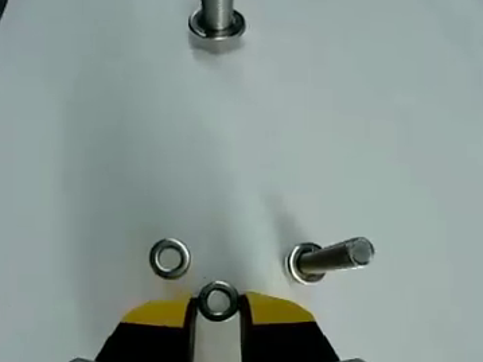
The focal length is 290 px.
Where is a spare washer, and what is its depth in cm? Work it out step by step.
Pixel: (170, 257)
Opposite edges: (170, 238), (170, 279)
Apparent size = 279 − 238 = 41 px
True size ≈ 2.0 cm
Depth = focal length × true size ÷ apparent size = 290 × 2.0 ÷ 41 = 14.1 cm
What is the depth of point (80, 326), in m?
0.12
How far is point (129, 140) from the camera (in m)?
0.15
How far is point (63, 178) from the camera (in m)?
0.15
